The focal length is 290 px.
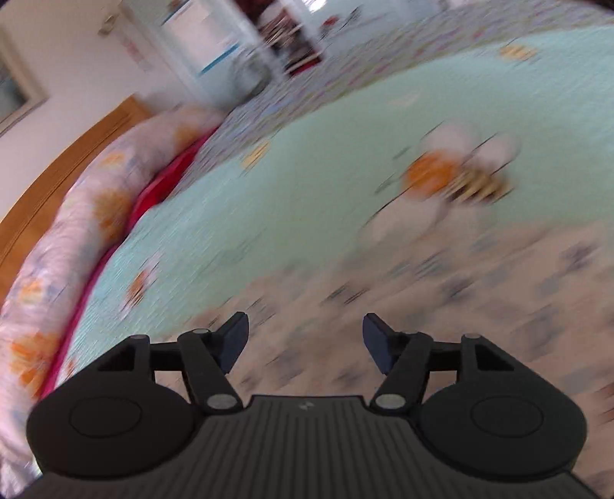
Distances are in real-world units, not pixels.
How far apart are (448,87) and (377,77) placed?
24.0 centimetres

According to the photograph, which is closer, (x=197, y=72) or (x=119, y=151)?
(x=119, y=151)

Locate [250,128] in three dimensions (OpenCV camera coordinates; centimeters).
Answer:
(-18.6, -39.0, 83.9)

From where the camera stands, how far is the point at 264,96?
3.715ft

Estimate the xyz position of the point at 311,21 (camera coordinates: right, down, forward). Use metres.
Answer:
(0.016, -1.615, 1.538)

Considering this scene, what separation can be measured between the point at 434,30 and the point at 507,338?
0.92m

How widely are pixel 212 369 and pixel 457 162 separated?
0.27 meters

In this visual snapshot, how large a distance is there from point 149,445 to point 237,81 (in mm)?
2419

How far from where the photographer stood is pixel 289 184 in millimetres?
402

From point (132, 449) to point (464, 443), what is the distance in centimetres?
6.7

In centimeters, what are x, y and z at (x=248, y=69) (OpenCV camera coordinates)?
(-46.7, -140.9, 186.7)

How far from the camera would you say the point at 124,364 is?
6.7cm

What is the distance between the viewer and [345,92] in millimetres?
571

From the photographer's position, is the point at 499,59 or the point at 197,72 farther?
the point at 197,72

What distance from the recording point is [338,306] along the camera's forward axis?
21.1cm

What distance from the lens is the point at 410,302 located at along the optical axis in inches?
7.08

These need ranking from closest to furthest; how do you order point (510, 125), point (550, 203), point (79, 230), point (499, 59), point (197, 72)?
point (550, 203), point (510, 125), point (499, 59), point (79, 230), point (197, 72)

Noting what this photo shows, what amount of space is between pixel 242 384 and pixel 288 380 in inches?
1.80

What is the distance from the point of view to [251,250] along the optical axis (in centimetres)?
34.1

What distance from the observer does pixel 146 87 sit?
1.59 meters

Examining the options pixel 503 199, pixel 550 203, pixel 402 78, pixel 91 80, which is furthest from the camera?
pixel 91 80

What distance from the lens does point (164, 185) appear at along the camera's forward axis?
97.0cm

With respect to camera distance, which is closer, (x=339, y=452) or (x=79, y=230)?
(x=339, y=452)
